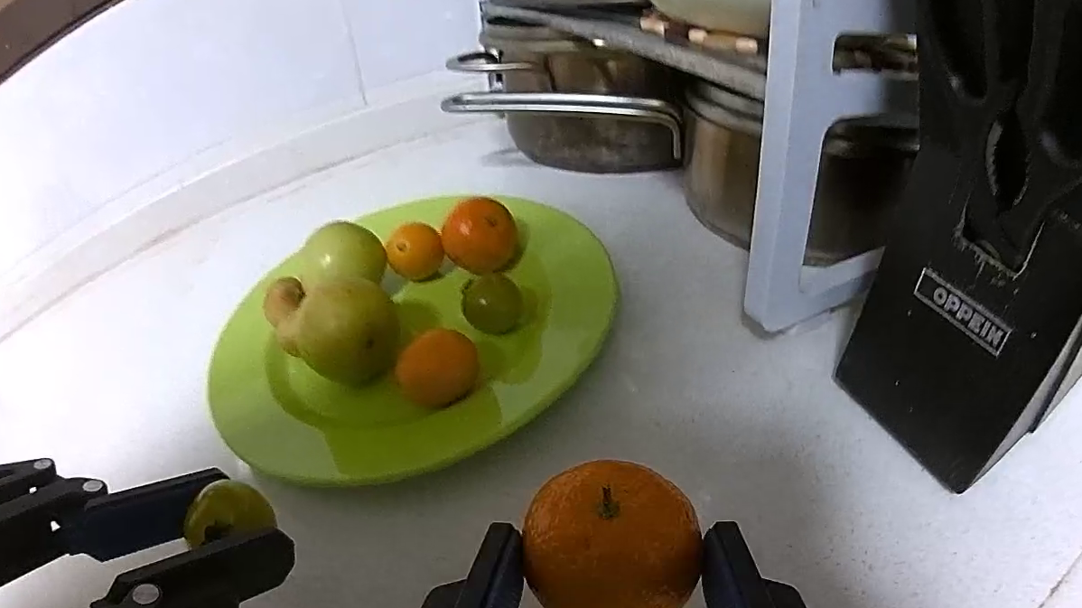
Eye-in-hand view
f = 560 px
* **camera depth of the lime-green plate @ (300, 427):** 22.1 centimeters
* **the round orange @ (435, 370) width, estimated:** 3.6 centimeters
